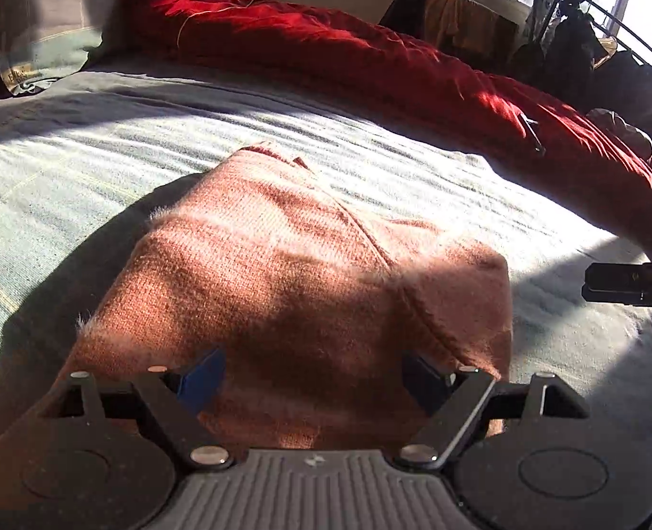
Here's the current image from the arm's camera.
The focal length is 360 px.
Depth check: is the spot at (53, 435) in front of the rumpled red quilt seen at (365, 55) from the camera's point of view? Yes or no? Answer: Yes.
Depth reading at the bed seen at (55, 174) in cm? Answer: 27.4
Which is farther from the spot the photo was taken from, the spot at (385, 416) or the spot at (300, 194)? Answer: spot at (300, 194)
